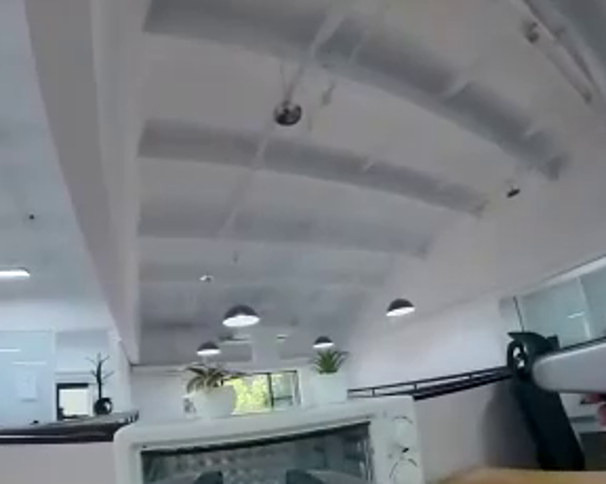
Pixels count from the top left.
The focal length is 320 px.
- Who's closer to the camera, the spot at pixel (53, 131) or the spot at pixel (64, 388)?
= spot at pixel (53, 131)
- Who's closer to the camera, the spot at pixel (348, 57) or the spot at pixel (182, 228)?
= spot at pixel (348, 57)
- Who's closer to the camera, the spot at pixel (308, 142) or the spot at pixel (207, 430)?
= spot at pixel (207, 430)
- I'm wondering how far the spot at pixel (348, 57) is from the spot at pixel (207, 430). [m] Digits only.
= 3.00
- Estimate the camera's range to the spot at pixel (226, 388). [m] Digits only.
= 0.38
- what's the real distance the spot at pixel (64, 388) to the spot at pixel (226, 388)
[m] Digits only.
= 4.60
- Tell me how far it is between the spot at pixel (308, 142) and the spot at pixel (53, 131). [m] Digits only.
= 2.78
